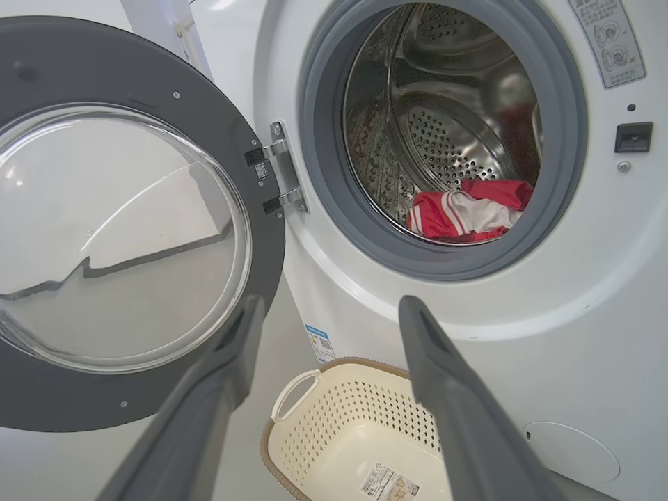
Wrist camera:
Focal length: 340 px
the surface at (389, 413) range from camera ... 55 centimeters.
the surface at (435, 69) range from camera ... 55 centimeters.
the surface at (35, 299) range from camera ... 33 centimeters.
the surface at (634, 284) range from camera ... 27 centimeters.
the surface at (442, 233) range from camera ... 48 centimeters.
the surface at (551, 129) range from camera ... 27 centimeters.
